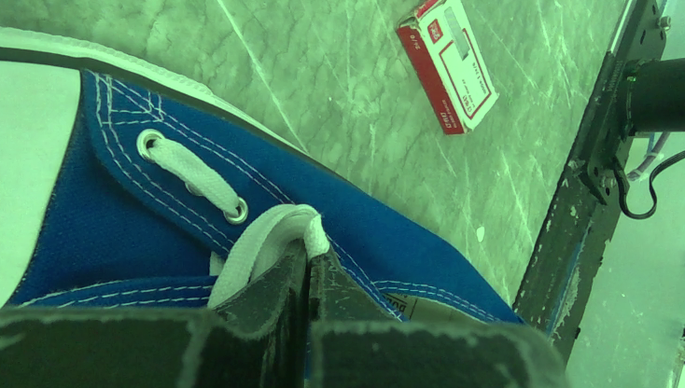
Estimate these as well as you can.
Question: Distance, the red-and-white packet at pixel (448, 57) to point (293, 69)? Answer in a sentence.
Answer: The red-and-white packet at pixel (448, 57) and point (293, 69) are 8.7 centimetres apart.

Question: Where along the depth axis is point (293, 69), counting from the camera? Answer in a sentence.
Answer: In this image, the depth of point (293, 69) is roughly 17.6 centimetres.

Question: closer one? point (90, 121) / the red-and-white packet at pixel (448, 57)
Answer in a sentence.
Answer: Comparing how far point (90, 121) and the red-and-white packet at pixel (448, 57) are from the camera, the nearer is point (90, 121).

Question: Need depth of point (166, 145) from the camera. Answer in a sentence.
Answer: Point (166, 145) sits 11.2 centimetres from the camera.

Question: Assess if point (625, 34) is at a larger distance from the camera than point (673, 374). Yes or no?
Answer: No.

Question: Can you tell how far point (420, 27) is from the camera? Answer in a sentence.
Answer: In camera coordinates, point (420, 27) has a depth of 19.8 centimetres.

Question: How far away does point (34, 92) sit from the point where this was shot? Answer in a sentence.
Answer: The distance between the lens and point (34, 92) is 9.2 centimetres.

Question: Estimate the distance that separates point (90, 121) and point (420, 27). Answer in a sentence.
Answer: The distance separating point (90, 121) and point (420, 27) is roughly 15.6 centimetres.

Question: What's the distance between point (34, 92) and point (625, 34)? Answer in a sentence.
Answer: The straight-line distance between point (34, 92) and point (625, 34) is 45.5 centimetres.

